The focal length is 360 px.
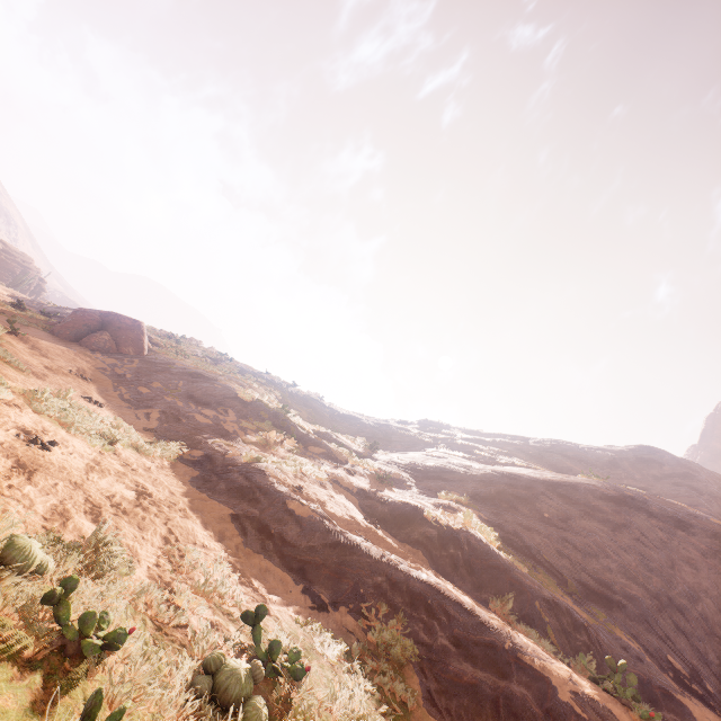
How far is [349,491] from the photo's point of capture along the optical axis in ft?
36.0

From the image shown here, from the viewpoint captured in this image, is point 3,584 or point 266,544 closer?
point 3,584

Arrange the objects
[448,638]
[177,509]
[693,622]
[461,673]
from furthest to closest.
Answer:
[693,622] > [177,509] > [448,638] > [461,673]

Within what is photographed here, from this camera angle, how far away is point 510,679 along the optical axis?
4.98 meters

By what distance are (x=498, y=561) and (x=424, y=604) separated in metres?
3.52

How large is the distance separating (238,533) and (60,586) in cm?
451

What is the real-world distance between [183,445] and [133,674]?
27.0 ft

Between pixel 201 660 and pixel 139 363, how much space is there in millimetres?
16899

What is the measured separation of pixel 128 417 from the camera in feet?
35.0

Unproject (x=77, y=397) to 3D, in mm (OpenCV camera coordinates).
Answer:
(-7755, 1002, 9867)

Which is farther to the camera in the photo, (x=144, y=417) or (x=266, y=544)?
(x=144, y=417)

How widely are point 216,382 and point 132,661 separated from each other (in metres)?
16.1

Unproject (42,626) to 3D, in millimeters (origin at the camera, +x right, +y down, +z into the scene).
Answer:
(-2088, 1748, 2365)

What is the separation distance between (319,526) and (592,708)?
4861mm

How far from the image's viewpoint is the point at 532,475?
627 inches

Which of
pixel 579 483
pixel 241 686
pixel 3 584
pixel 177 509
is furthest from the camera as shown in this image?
pixel 579 483

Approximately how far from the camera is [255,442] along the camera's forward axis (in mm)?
12414

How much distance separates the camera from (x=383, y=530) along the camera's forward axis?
9.34 metres

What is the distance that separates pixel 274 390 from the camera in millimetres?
26984

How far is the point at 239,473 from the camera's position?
8.73 m

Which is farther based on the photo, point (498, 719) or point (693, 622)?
point (693, 622)

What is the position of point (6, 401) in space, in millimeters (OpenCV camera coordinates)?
(-6016, 698, 6121)

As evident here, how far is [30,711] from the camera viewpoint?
1898 mm
